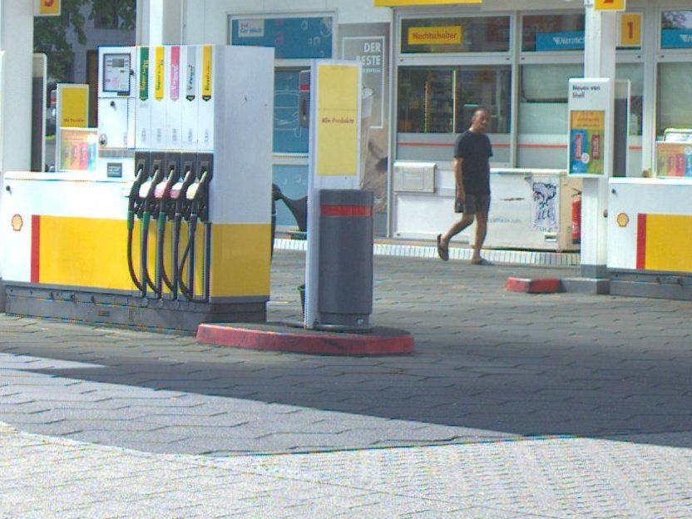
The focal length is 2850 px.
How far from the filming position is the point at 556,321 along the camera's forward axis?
22.0m

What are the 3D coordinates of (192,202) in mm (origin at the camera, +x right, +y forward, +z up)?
(-1031, 19194, 379)

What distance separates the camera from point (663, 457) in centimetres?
1238

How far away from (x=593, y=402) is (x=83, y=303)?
228 inches

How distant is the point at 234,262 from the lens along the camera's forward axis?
1903 centimetres

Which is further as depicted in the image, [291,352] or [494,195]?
[494,195]

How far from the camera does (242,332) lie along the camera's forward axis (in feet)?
60.6

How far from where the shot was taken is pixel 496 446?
1272cm

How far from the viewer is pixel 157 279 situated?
774 inches

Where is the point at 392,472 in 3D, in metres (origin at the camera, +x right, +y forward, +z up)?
(0.19, 11.42, -0.84)

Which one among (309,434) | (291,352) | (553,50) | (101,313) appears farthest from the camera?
(553,50)

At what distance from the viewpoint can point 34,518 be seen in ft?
32.7

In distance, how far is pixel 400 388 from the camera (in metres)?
15.6

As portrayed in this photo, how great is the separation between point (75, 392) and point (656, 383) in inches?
149

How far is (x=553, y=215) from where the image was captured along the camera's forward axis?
1262 inches

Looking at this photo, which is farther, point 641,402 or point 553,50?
point 553,50

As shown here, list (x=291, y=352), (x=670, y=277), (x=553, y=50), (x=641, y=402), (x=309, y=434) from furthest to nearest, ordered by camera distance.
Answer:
1. (x=553, y=50)
2. (x=670, y=277)
3. (x=291, y=352)
4. (x=641, y=402)
5. (x=309, y=434)

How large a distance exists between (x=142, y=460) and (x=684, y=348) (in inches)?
343

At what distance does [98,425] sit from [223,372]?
3515mm

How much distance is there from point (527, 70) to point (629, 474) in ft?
74.0

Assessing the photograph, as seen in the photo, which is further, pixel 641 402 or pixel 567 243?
pixel 567 243

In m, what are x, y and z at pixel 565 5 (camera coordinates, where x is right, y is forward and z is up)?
(2.49, 32.54, 2.87)

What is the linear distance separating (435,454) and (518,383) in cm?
443
